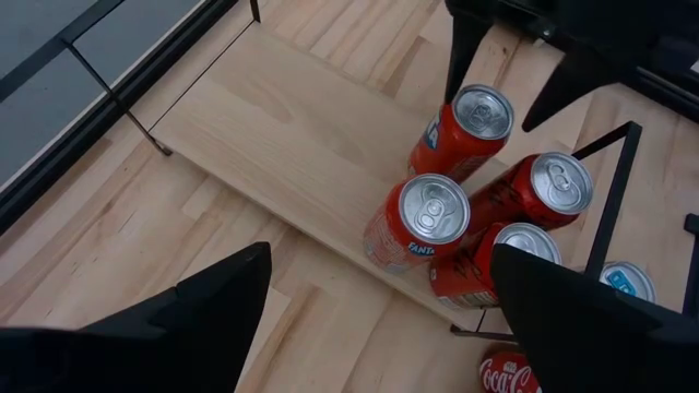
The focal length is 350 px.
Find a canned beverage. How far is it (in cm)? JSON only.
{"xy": [470, 129], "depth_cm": 28.8}
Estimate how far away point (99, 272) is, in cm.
36.6
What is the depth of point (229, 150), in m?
0.384
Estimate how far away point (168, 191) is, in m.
0.403
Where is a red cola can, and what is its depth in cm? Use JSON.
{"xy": [540, 194], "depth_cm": 27.7}
